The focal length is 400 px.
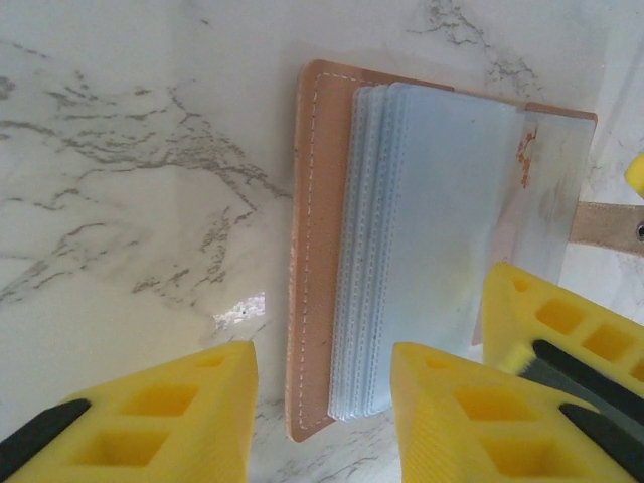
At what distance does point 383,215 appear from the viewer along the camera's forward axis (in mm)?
104

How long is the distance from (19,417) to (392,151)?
100mm

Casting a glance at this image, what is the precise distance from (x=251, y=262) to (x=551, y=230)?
15.2 cm

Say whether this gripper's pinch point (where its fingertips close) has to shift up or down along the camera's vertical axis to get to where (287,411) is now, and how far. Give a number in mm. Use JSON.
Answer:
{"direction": "down", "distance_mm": 22}

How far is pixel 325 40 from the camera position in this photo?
0.317 feet

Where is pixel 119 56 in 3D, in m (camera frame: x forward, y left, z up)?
(0.073, 0.038, 0.034)

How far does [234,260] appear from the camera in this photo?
0.321ft

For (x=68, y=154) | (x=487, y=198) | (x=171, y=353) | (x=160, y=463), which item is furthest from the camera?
(x=487, y=198)

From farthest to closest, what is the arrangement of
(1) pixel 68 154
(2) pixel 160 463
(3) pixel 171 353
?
(3) pixel 171 353 > (1) pixel 68 154 > (2) pixel 160 463

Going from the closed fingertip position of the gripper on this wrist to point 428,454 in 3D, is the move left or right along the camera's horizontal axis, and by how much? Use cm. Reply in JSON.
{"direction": "right", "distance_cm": 1.7}

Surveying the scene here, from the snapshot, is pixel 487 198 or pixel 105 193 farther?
pixel 487 198

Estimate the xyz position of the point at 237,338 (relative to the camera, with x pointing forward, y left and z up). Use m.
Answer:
(0.104, 0.022, -0.026)

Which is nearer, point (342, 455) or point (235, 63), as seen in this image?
point (235, 63)

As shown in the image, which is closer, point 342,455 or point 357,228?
point 357,228

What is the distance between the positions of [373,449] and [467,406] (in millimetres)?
97

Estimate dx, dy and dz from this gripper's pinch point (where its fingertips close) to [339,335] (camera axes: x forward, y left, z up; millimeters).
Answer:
(22, -5, 1)

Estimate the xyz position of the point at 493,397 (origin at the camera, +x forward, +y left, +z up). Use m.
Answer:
(0.070, -0.031, -0.028)

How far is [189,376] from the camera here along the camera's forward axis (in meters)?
0.073

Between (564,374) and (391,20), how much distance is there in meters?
0.099

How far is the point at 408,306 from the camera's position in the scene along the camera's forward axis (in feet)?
0.390

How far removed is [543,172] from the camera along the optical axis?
165 mm

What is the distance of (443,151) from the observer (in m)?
0.108

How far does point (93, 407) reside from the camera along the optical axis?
0.208ft

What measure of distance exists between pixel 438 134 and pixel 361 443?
0.115 metres

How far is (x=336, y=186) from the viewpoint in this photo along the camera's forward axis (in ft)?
0.348

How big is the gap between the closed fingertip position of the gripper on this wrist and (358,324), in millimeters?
22

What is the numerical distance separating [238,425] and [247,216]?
0.153ft
